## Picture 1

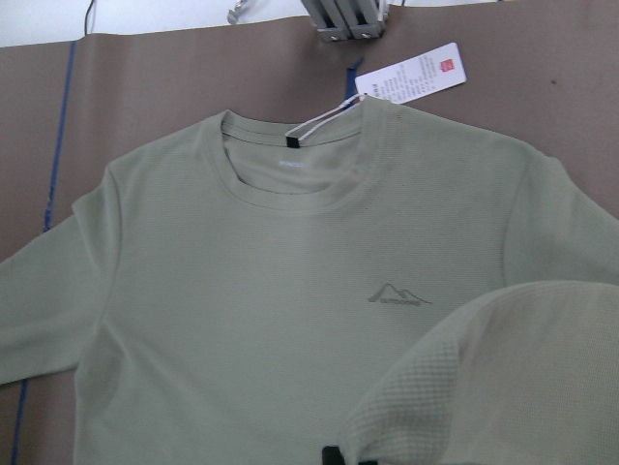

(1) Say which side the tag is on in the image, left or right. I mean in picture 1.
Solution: Right.
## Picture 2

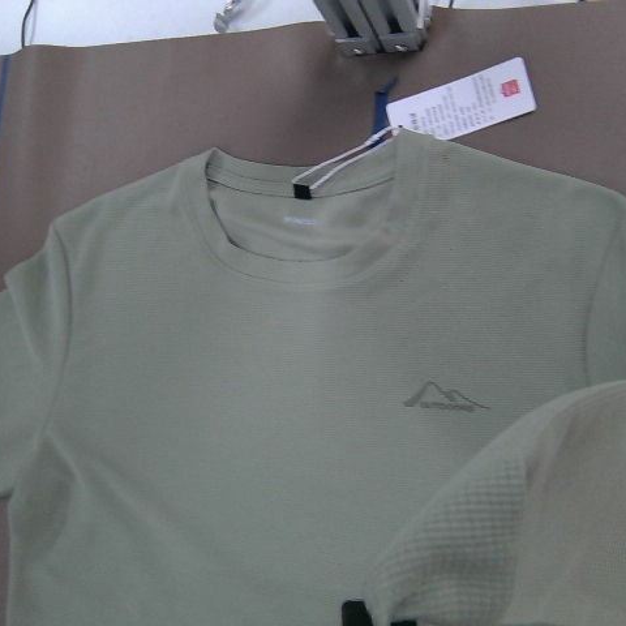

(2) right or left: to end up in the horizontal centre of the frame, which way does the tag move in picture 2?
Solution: Left.
